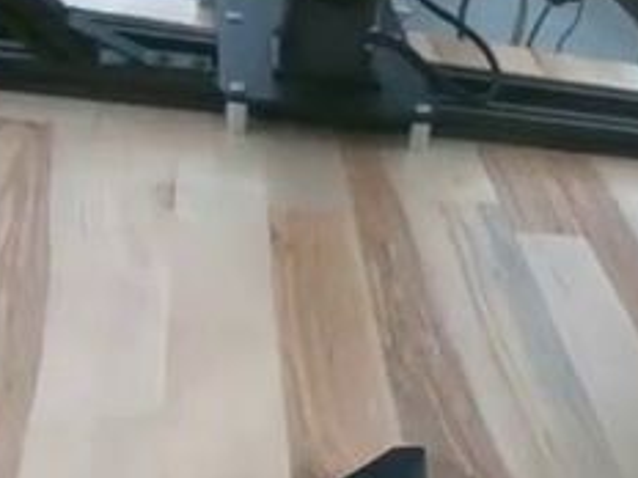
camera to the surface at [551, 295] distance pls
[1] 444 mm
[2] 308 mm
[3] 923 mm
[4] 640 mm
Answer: [1] 444 mm
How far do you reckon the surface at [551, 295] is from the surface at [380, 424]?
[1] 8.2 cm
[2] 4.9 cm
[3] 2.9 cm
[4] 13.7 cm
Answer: [4] 13.7 cm
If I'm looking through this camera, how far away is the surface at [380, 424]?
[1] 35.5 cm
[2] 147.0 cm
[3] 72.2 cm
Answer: [1] 35.5 cm
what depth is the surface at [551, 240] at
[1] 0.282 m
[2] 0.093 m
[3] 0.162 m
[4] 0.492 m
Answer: [4] 0.492 m
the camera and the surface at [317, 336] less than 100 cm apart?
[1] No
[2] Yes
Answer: [2] Yes
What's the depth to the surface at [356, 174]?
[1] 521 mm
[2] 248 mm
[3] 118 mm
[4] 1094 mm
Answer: [1] 521 mm
